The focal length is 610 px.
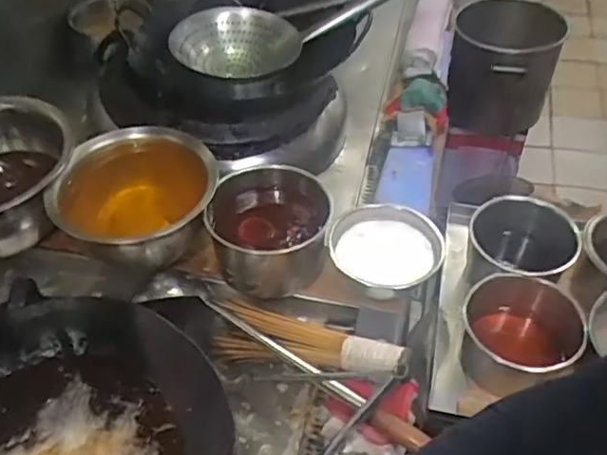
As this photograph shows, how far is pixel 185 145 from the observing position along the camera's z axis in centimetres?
100.5

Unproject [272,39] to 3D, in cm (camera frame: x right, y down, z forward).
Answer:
(-6.4, -38.0, 124.1)

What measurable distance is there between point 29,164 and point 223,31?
18.56 inches

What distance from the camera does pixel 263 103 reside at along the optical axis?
111.7cm

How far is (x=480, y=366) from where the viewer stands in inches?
35.34

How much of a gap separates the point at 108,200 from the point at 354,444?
0.548 m

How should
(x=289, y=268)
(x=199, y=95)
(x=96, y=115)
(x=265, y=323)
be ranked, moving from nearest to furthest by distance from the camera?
(x=265, y=323) → (x=289, y=268) → (x=199, y=95) → (x=96, y=115)

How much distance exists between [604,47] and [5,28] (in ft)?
6.896

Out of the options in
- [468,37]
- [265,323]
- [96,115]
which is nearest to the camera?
[265,323]

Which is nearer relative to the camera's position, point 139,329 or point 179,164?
point 139,329

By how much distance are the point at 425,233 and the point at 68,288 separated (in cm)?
61.4

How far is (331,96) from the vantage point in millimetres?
1287

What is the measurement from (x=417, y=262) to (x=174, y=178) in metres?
0.417

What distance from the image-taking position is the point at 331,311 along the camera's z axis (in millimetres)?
986

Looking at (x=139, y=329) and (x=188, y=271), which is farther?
(x=188, y=271)

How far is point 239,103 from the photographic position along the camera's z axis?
1099 millimetres

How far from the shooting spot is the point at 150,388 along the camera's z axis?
2.598 feet

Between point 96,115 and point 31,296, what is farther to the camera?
point 96,115

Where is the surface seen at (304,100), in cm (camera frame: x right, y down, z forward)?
(0.1, -23.6, 114.2)

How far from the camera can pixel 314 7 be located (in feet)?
4.011

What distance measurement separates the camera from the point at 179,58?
3.816ft

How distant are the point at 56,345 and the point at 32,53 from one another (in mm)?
966

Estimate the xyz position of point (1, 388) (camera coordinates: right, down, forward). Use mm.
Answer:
(-403, 216, 793)
